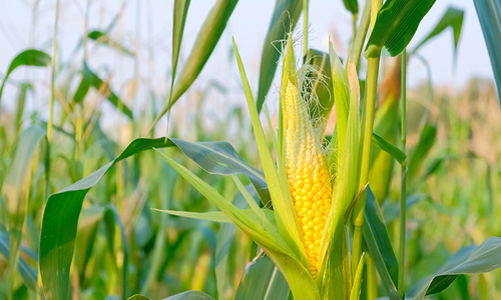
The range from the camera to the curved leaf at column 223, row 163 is 29.4 in.
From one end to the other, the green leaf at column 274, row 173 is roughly 8.8 in.
